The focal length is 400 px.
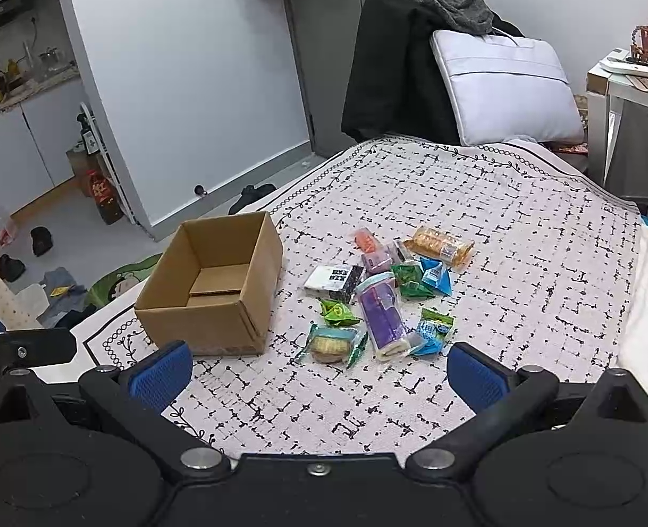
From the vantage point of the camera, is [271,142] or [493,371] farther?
[271,142]

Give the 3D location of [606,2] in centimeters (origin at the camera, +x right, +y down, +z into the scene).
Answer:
(71.2, -64.1, 63.4)

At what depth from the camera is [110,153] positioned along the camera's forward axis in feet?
4.580

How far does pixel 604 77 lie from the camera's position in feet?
1.556

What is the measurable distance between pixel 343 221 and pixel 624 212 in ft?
1.630

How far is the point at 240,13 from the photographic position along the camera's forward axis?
1379 mm

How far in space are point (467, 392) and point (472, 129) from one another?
0.741 meters

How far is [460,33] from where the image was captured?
0.747 meters

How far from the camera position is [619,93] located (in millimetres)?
472

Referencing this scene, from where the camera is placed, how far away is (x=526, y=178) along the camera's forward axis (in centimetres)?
65.2

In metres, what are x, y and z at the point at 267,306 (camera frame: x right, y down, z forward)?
(-0.073, 0.056, 0.507)

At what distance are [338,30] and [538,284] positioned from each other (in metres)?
1.356

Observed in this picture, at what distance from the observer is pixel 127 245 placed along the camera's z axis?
5.142 feet

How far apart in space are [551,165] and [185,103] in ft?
4.332

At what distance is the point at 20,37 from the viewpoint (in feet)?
5.877

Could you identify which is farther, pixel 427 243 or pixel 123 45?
pixel 123 45

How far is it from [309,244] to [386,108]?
38.6cm

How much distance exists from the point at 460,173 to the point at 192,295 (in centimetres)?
52.7

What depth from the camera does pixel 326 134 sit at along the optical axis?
182.6cm

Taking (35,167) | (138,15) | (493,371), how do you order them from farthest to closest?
(35,167) → (138,15) → (493,371)

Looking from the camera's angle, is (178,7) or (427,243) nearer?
(427,243)

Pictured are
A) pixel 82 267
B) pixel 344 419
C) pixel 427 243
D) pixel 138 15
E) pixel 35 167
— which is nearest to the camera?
pixel 344 419

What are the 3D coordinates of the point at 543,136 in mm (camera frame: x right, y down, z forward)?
(491, -279, 757)
